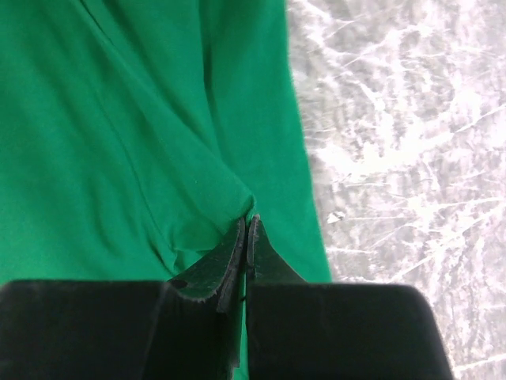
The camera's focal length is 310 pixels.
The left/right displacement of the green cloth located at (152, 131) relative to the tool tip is 55 mm left.
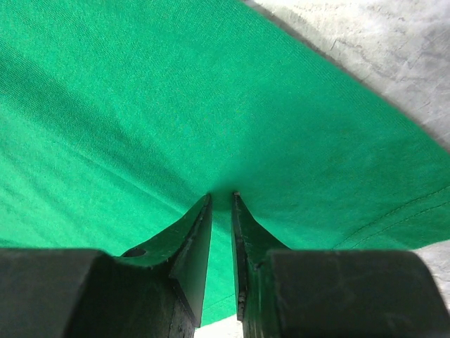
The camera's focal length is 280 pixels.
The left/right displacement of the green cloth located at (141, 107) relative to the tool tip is 34 mm left.
